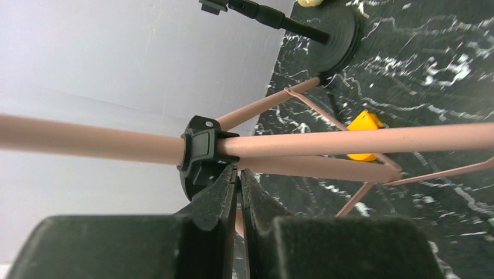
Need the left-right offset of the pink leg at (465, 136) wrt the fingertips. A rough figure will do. 11 centimetres to the right
